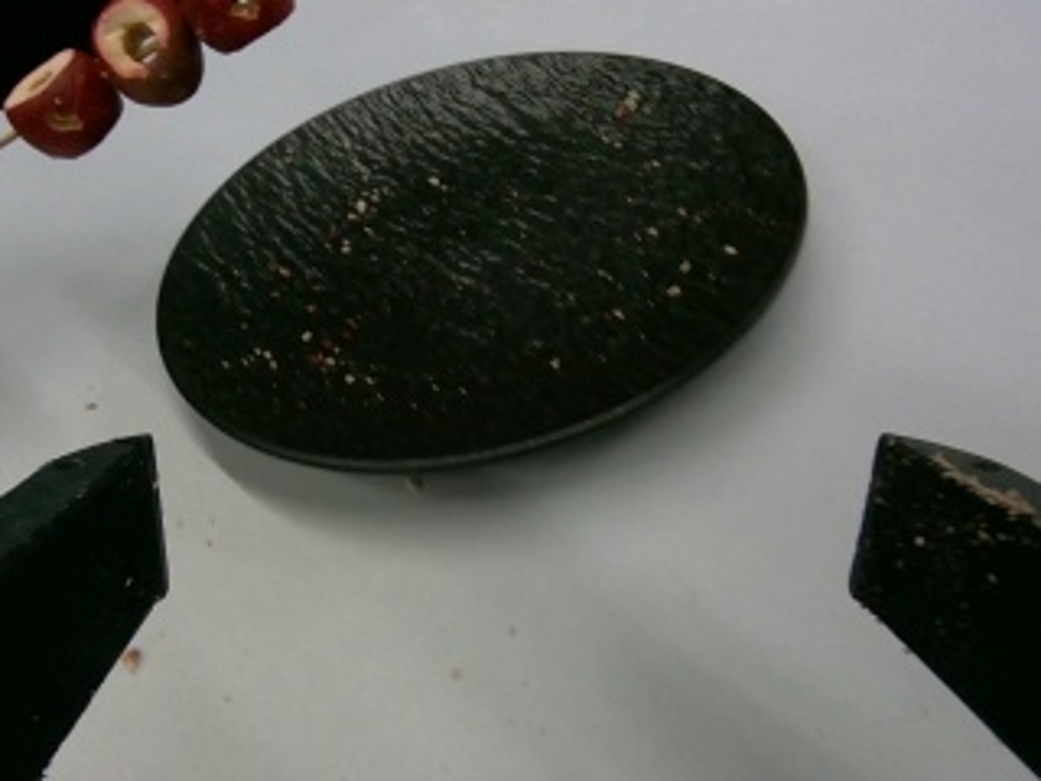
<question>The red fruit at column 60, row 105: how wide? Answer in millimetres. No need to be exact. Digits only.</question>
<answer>31</answer>
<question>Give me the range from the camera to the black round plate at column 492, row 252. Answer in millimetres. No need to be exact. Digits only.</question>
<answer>236</answer>
